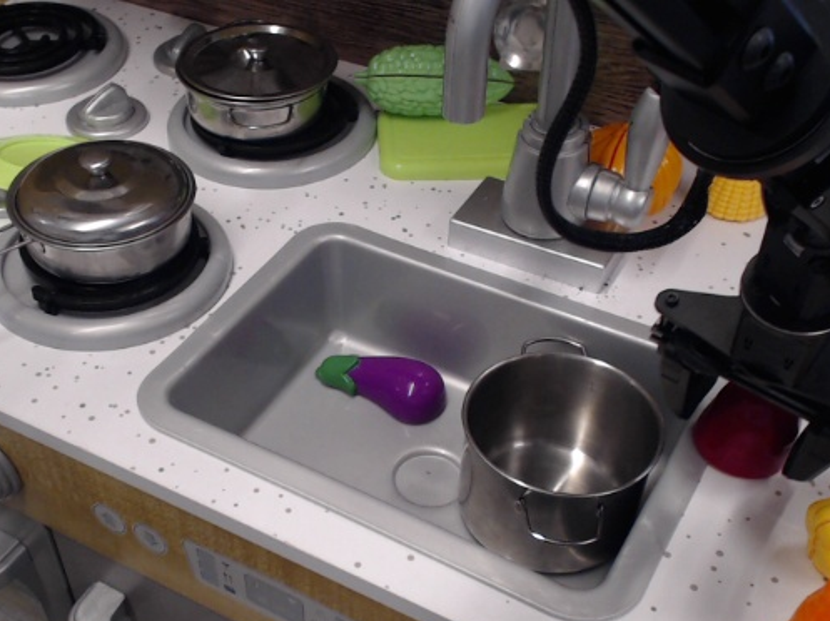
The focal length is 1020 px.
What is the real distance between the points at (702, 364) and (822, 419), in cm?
5.3
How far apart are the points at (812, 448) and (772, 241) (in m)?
0.107
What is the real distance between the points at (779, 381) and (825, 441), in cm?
3.2
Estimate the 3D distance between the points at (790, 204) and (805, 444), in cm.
11.7
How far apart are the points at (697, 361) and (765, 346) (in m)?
0.042
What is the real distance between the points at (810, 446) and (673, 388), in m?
0.061
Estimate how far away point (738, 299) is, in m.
0.418
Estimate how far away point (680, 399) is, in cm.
45.2
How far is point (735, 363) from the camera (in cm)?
42.4
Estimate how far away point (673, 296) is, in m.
0.424
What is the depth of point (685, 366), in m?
0.427
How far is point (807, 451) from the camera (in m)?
0.417
